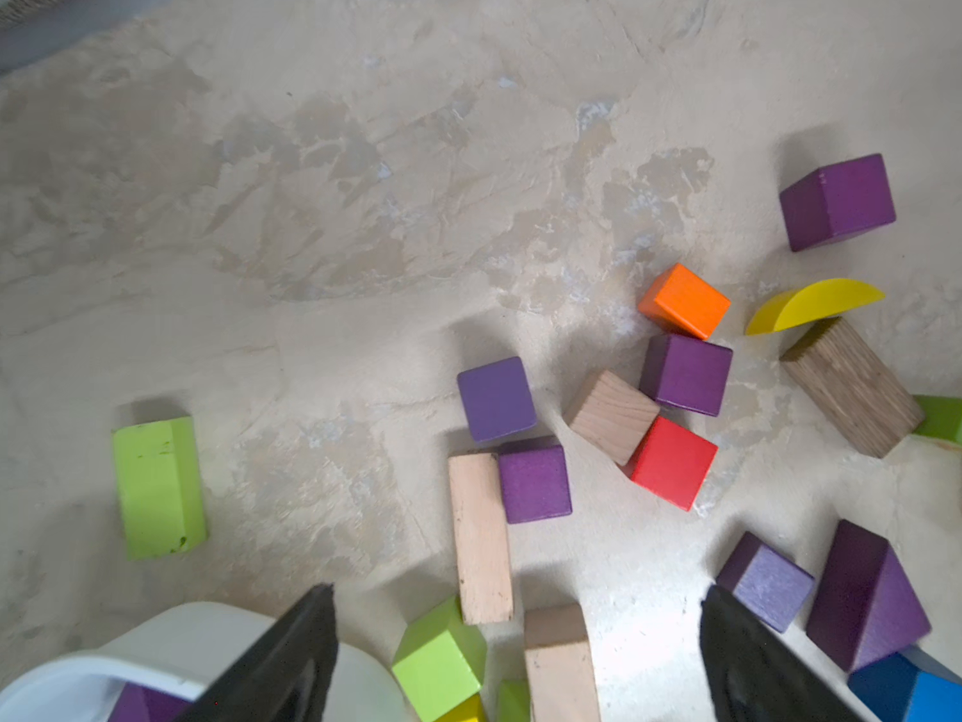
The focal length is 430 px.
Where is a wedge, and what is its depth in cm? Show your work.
Position in the image: (865, 595)
Endpoints: (809, 615), (903, 569)
Span in the image = √((903 - 809)² + (615 - 569)²) = 105 px
Actual span ≈ 4.6 cm
Depth = focal length · actual span / span in the image = 430 · 4.6 / 105 = 18.8 cm
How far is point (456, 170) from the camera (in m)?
0.212
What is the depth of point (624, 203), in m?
0.211
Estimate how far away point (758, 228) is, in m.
0.210
